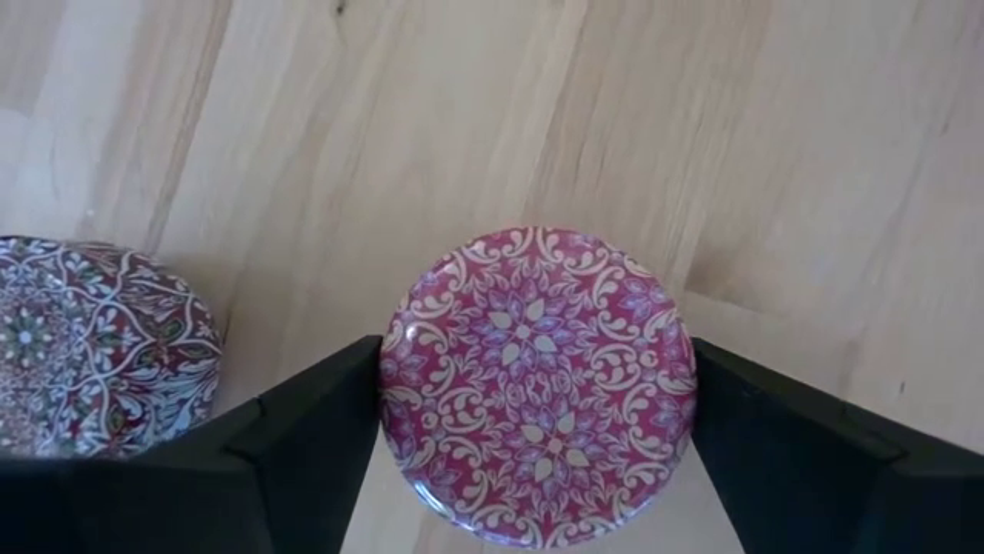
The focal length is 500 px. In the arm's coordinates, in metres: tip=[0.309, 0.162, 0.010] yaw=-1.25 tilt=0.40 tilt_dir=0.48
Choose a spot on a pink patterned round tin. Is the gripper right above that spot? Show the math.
Pink patterned round tin: pixel (535, 383)
Where the gripper would land: (538, 359)
Error right in the picture ≈ -0.001 m
Error up in the picture ≈ -0.003 m
Picture right, in the arm's axes = (cos(yaw), sin(yaw)) = (cos(-1.25), sin(-1.25)) = (0.315, -0.949)
Picture up, in the arm's axes = (-sin(yaw), cos(yaw)) = (0.949, 0.315)
Move = error right · picture right + error up · picture up = -0.001 · (0.315, -0.949) + (-0.003) · (0.949, 0.315) = (-0.003, 0.000) m
Goal = tip + move = (0.309, 0.162) + (-0.003, 0.000) = (0.306, 0.162) m
Distance to move = √((-0.003)² + 0.000²) = 0.003 m
Lined up (within 0.02 m)? 0.003 < 0.02, so yes
